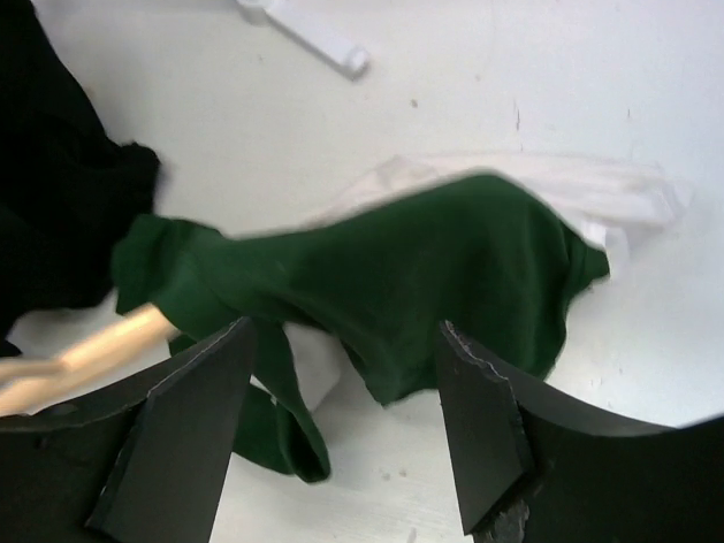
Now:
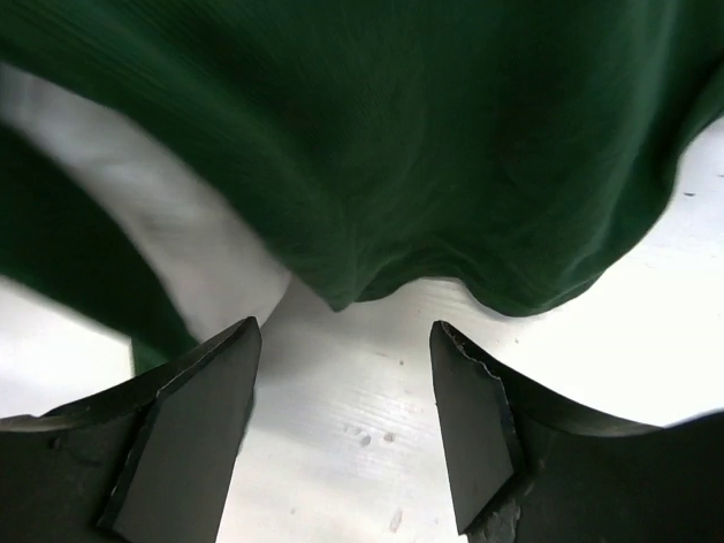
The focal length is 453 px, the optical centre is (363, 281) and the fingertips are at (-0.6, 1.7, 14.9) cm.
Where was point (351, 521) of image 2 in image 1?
[377, 539]
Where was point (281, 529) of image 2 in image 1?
out of view
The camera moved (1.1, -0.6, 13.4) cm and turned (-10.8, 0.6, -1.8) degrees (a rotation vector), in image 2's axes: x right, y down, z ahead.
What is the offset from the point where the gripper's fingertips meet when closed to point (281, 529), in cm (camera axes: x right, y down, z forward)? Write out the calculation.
In image 1: out of view, so can't triangulate
Estimated depth: about 29.4 cm
Right of the camera: about -5.4 cm
Down from the camera: about 16.3 cm
Offset = (right, down, depth) - fingertips = (-5.4, 16.3, 29.4) - (-0.6, 1.7, 14.9) = (-4.8, 14.6, 14.5) cm
Is that point where the fingertips would close? no
